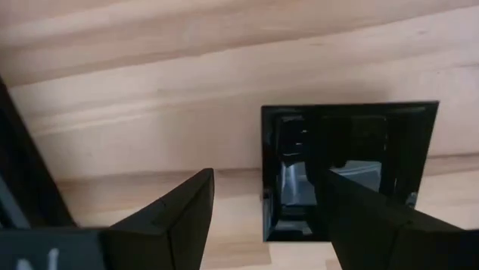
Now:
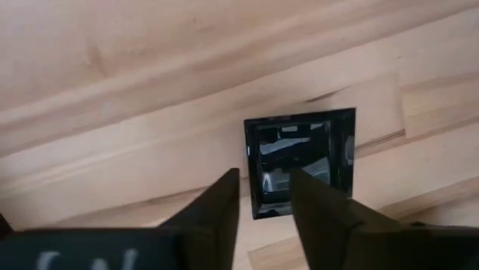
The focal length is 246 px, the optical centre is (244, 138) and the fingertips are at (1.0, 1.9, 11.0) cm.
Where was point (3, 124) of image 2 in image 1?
[54, 33]
